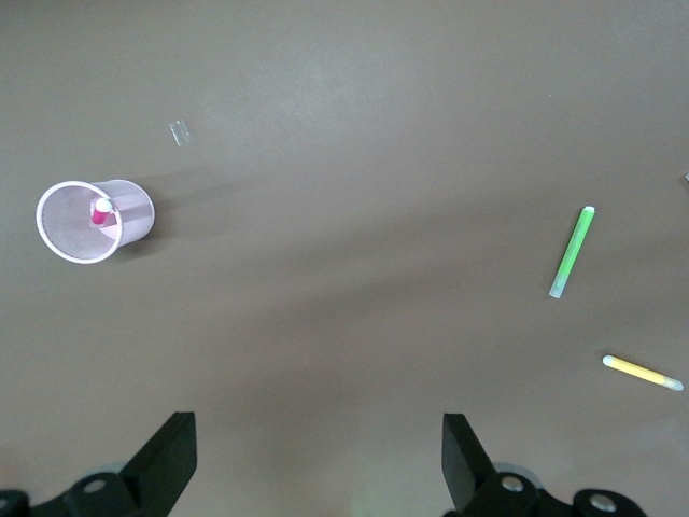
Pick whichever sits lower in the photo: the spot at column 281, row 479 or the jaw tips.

The spot at column 281, row 479

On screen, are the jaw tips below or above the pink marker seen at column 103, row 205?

Below

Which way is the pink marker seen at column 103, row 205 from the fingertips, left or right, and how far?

Left by 25.9 cm

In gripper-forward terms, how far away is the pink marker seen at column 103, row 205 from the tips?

30.2 cm

